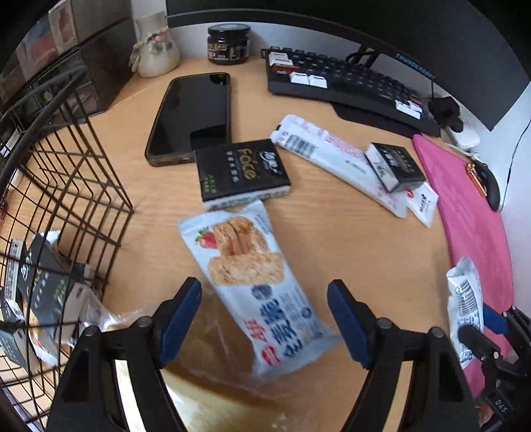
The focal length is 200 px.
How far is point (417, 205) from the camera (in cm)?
16.9
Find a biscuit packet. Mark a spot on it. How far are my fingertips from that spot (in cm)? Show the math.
Where the fingertips would meet: at (262, 279), depth ≈ 13.1 cm
Biscuit packet: at (249, 286), depth ≈ 10.7 cm
Ahead = object depth - fingertip depth = 10.7 - 13.1 = -2.4 cm
Right of the fingertips ≈ -0.7 cm
Down from the fingertips ≈ -0.2 cm
Total distance = sqrt(ahead^2 + right^2 + down^2) = sqrt((-2.4)^2 + (-0.7)^2 + (-0.2)^2) = 2.5 cm
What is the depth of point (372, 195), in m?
0.162
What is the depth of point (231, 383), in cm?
10.4
